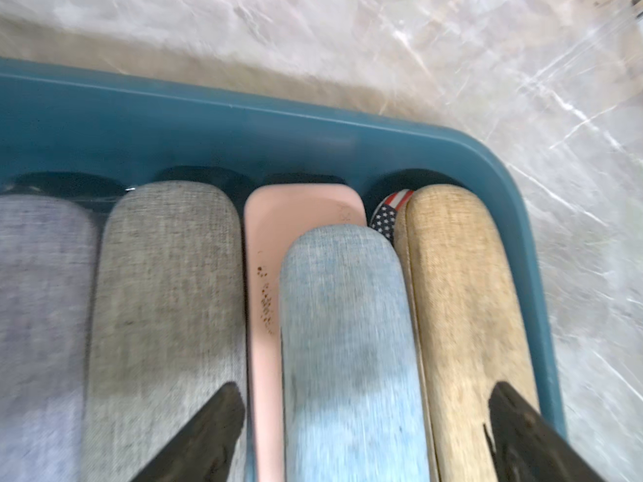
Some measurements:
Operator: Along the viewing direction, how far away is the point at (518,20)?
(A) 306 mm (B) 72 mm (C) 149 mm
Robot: A
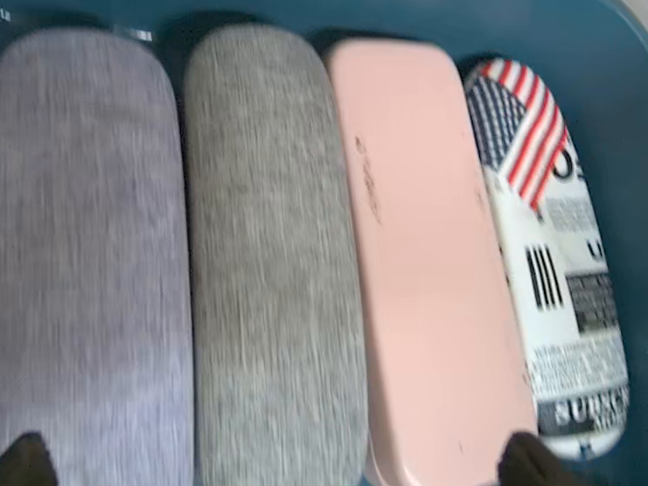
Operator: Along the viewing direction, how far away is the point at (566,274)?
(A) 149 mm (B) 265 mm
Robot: B
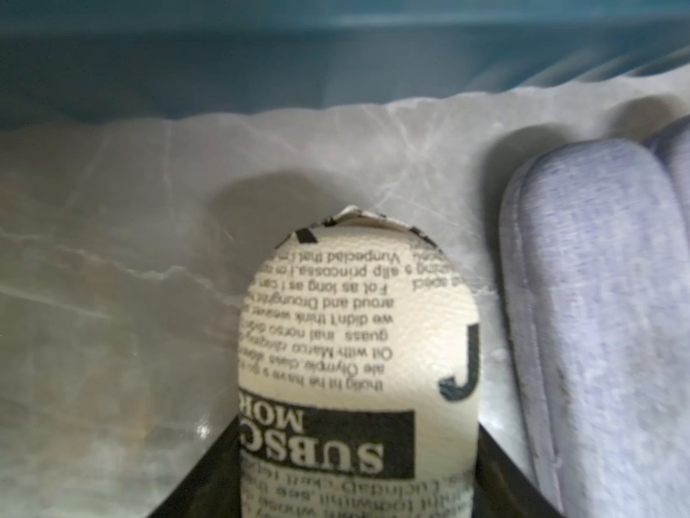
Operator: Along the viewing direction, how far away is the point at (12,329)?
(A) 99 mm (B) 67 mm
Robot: A
